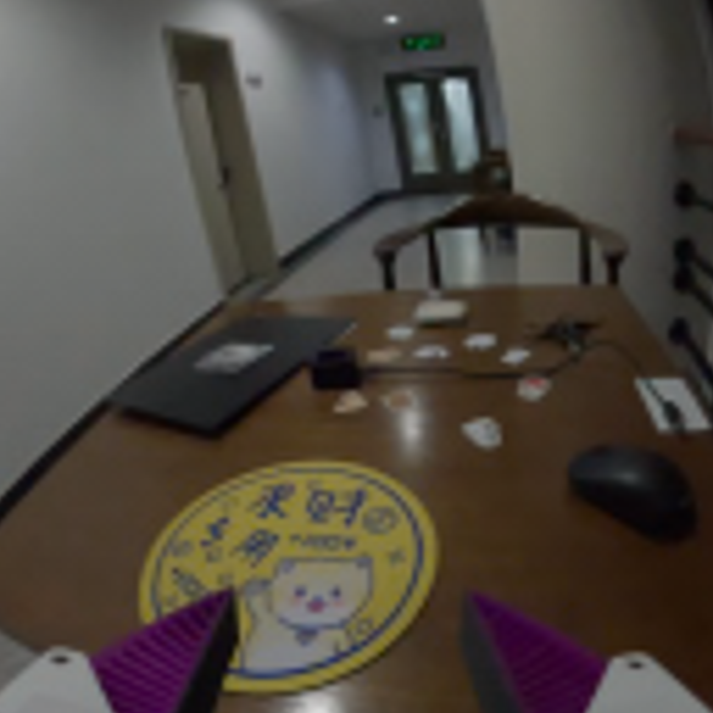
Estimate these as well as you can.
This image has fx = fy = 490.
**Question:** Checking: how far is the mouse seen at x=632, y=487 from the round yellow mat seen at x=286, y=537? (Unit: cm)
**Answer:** About 25.6 centimetres.

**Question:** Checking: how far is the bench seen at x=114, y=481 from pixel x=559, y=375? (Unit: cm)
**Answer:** About 48.7 centimetres.

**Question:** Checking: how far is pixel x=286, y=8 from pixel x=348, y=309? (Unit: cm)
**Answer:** About 447.5 centimetres.

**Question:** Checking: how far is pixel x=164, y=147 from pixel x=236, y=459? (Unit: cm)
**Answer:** About 264.2 centimetres.

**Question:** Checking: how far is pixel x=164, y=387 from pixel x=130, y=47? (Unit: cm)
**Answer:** About 250.1 centimetres.

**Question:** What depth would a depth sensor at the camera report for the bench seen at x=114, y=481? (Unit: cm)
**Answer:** About 44.8 centimetres.

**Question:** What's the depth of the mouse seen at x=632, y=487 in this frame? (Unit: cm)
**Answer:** About 29.3 centimetres.

